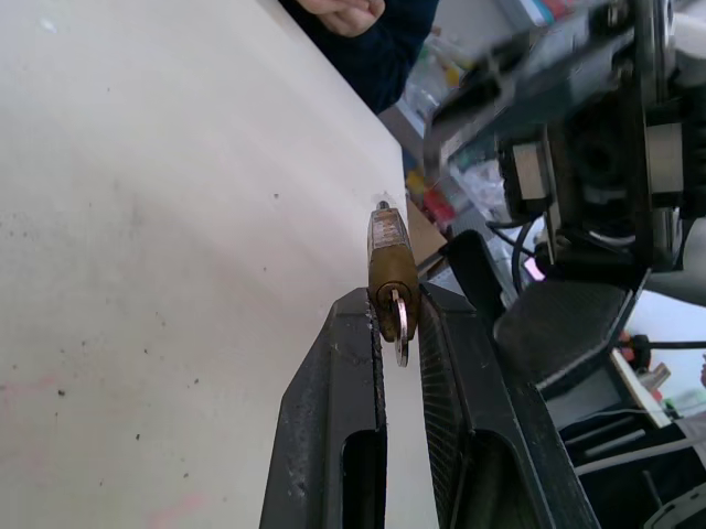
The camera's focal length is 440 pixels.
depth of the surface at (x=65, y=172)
15.8 centimetres.
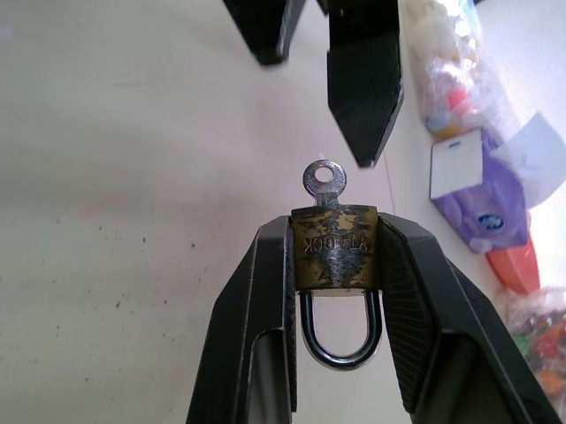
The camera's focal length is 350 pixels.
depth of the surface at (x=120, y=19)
16.8 centimetres.
